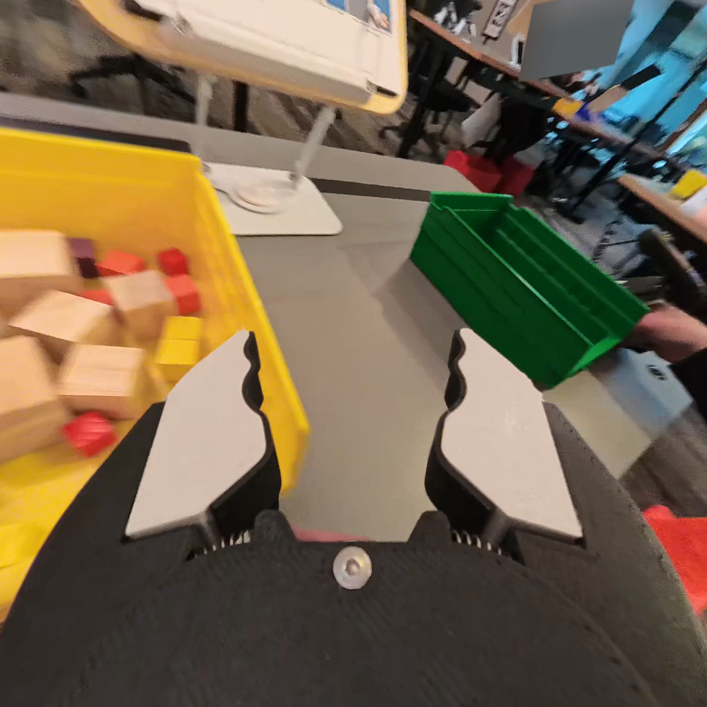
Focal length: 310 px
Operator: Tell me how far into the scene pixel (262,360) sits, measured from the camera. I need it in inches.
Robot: approximately 8.0 in
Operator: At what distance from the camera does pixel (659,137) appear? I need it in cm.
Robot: approximately 432.3 cm
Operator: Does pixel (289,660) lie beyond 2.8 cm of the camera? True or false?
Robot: true
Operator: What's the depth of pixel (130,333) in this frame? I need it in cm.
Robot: approximately 27.0 cm
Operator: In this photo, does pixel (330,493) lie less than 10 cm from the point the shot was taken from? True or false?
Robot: false
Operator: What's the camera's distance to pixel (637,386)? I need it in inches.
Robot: approximately 19.6 in
